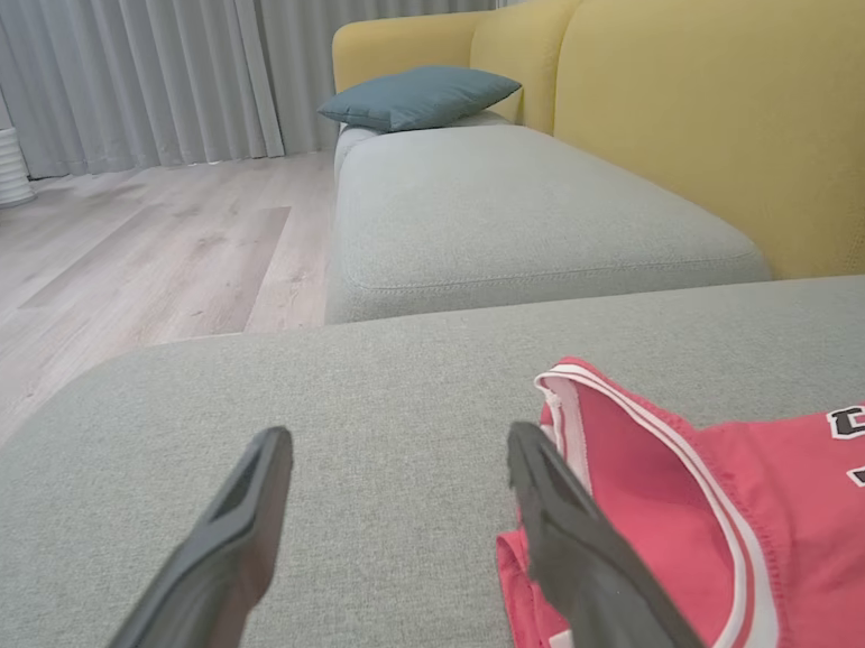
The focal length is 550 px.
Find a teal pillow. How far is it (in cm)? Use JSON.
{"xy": [420, 99], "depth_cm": 158.7}
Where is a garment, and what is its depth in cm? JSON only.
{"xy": [853, 573], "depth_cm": 19.9}
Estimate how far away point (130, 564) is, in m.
0.271
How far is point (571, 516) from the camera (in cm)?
8.1
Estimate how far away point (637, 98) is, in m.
1.051
